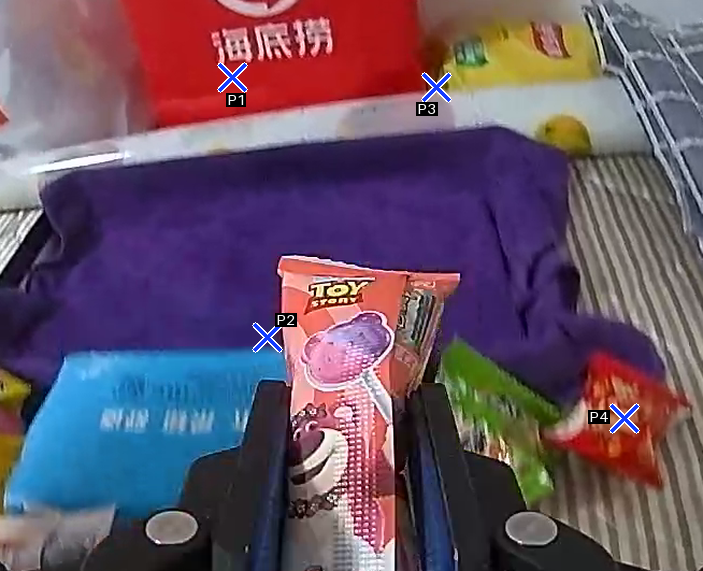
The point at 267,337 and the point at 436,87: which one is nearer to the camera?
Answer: the point at 267,337
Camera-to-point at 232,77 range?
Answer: 0.496 metres
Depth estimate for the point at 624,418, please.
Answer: 0.256 metres
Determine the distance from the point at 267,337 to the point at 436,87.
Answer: 0.251 metres
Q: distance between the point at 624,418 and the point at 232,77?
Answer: 0.384 metres
